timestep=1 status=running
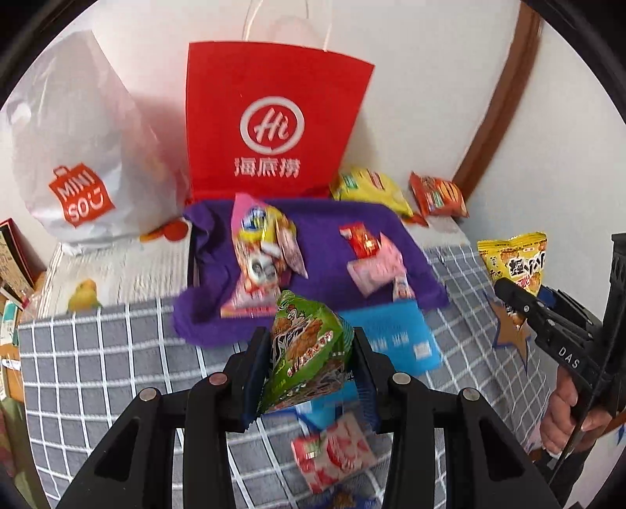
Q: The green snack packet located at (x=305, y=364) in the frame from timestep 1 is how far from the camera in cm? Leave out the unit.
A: 8.7
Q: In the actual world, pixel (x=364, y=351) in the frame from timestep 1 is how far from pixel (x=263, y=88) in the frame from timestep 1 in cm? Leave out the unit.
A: 29.4
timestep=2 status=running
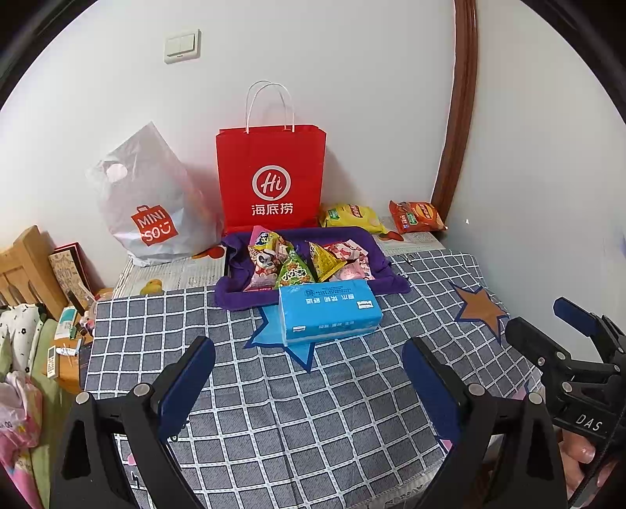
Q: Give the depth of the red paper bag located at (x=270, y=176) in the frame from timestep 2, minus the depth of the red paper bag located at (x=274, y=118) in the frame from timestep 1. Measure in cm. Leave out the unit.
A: 22.6
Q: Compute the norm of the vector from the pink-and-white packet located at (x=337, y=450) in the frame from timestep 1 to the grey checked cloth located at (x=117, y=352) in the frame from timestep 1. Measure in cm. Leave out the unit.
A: 25.5
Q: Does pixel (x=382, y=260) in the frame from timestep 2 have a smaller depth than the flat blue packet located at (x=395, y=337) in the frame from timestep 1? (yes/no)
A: No.
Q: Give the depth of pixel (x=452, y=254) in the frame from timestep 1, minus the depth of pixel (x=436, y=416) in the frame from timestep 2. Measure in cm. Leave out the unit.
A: 36.1
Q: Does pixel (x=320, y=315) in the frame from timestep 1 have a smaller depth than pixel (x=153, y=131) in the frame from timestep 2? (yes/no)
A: Yes.
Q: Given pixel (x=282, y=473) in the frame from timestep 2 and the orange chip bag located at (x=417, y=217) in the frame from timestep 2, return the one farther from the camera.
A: orange chip bag located at (x=417, y=217) in the frame from timestep 2
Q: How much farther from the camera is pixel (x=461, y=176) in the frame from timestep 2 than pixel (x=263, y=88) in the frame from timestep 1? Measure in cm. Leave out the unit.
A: 42.1
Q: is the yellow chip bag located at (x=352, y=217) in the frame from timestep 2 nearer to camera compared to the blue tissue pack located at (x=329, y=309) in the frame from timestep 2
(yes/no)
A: No.
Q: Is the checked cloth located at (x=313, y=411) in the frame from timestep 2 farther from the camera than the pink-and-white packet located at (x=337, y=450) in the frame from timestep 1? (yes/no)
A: Yes.
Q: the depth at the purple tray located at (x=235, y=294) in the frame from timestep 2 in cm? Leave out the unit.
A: 40.1
